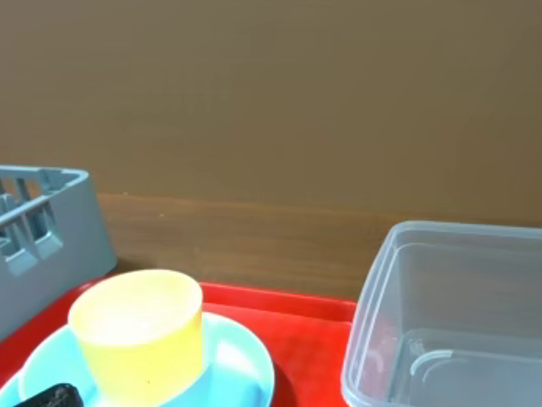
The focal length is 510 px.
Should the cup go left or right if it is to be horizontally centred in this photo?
right
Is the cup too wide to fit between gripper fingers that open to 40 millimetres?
yep
